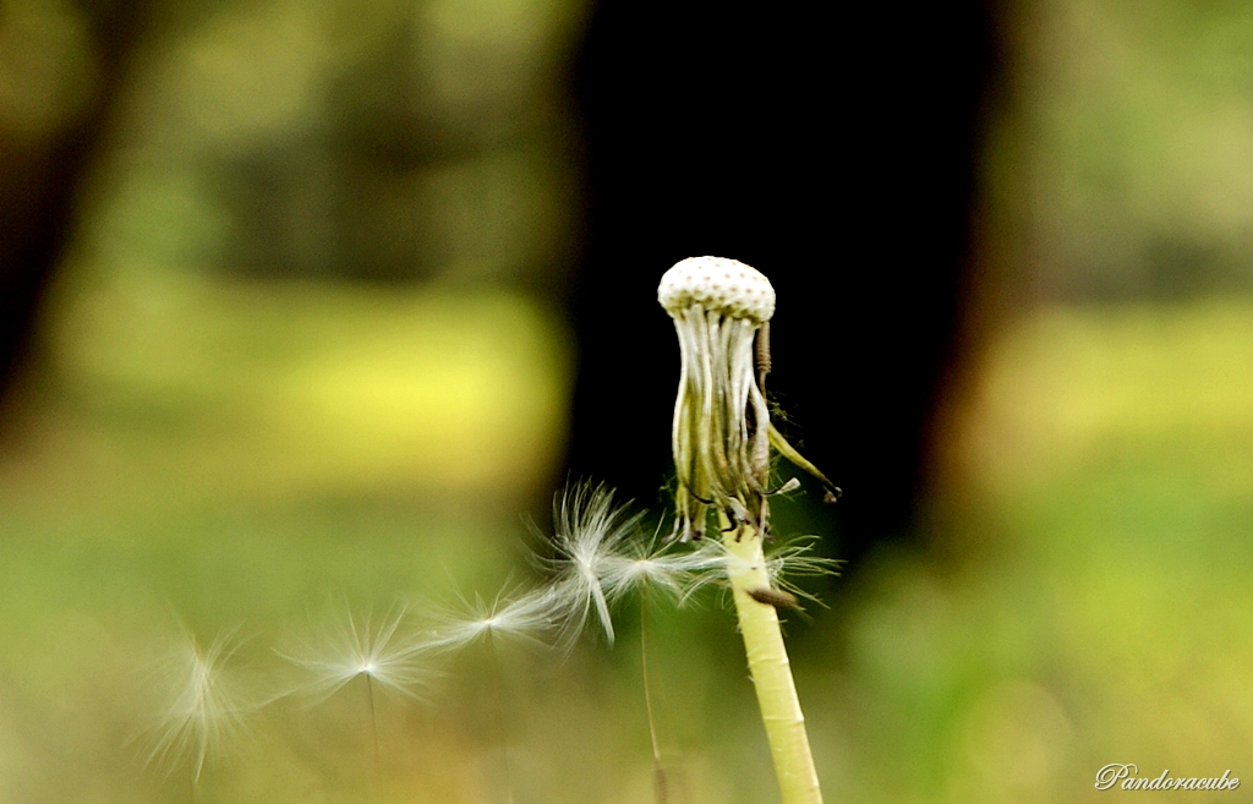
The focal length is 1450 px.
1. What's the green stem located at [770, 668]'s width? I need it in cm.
0.3 cm.
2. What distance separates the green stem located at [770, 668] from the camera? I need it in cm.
11.1 cm.
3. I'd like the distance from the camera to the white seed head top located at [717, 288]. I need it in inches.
4.5 in.
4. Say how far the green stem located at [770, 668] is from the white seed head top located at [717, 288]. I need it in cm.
3.0 cm.
